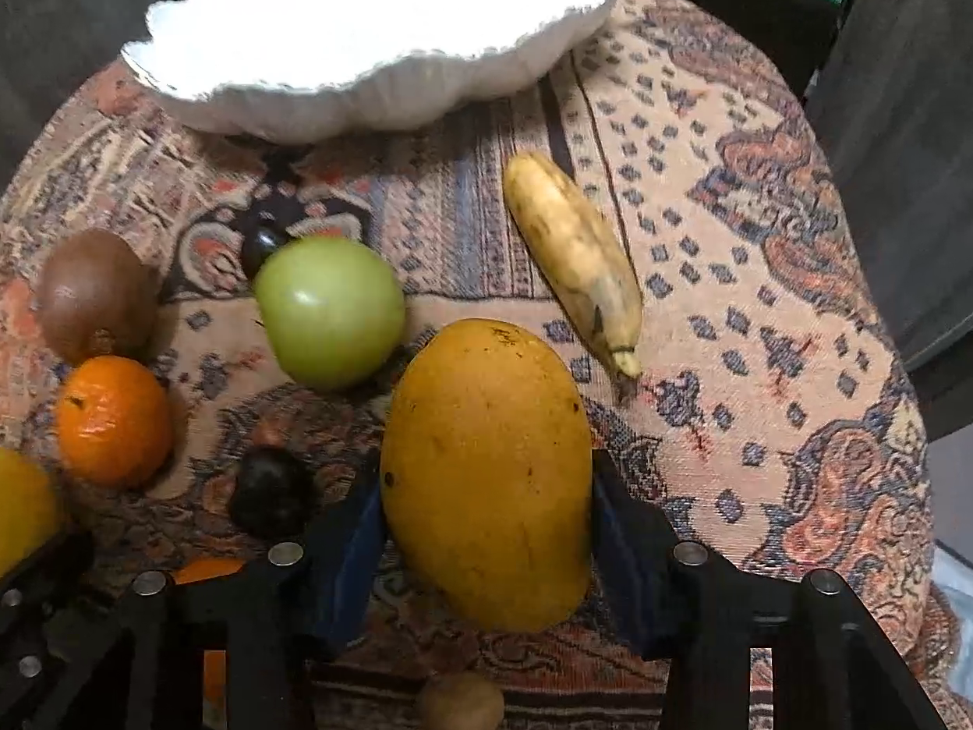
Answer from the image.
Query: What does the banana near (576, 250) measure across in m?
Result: 0.027 meters.
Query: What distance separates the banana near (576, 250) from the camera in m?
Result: 0.149 meters.
